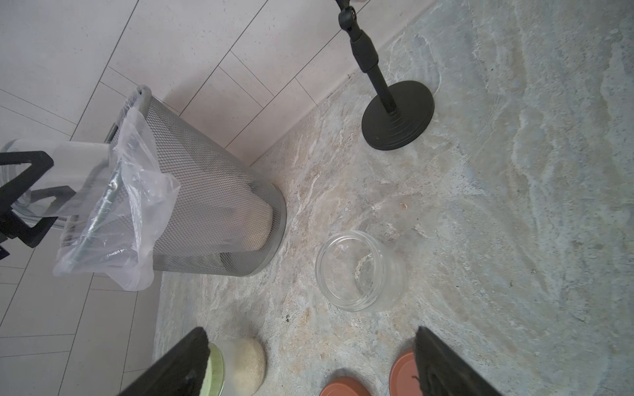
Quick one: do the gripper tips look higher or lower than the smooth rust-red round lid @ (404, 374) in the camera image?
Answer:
higher
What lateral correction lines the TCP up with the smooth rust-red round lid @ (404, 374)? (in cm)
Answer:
right by 11.1
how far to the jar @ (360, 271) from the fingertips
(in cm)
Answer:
25.3
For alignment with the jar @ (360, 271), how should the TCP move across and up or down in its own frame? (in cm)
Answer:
right by 7.7; down by 13.8
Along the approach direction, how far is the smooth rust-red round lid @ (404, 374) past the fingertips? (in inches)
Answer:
3.5
